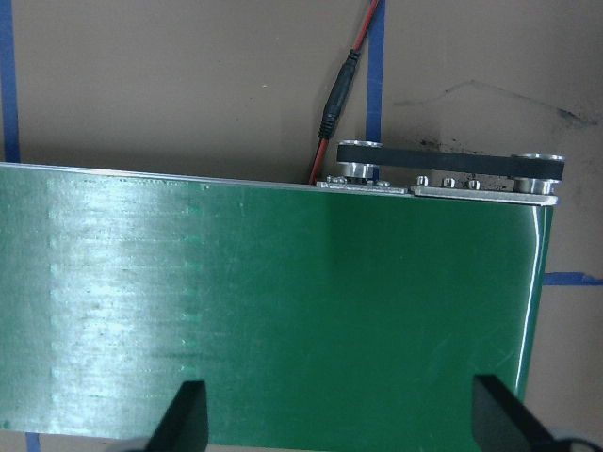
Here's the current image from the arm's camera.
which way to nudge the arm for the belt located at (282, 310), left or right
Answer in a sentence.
The lateral correction needed for the belt located at (282, 310) is to the left.
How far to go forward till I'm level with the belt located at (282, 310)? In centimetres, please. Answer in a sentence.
The remaining forward travel before the fingers are even with the belt located at (282, 310) is 8.2 centimeters.
